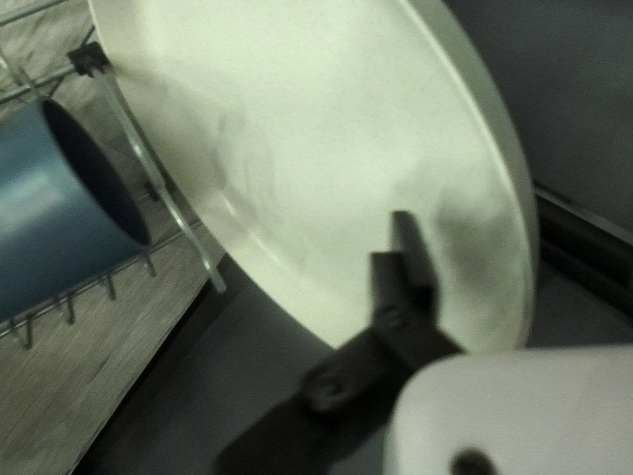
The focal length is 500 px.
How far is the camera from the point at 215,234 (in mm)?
324

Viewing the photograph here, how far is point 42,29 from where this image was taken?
266 mm

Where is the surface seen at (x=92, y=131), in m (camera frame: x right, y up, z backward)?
(-0.133, 0.063, -0.302)

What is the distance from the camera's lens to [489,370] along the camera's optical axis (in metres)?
0.080

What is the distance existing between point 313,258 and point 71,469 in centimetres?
32.6

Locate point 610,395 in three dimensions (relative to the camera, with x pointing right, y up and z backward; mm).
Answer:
(44, -24, -74)

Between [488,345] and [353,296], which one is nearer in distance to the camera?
[488,345]

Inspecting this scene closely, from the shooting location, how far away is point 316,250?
27.7cm

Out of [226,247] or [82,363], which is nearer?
[226,247]

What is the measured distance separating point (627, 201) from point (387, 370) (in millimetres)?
229

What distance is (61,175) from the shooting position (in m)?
0.195

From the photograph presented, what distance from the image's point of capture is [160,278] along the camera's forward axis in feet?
1.259

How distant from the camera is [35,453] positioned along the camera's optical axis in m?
0.412

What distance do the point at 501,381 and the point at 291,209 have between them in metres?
0.203

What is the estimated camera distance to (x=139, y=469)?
43.4 cm

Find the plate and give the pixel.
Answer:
[307, 128]

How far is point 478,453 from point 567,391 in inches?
0.71

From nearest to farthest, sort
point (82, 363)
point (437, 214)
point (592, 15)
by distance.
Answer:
point (437, 214)
point (592, 15)
point (82, 363)
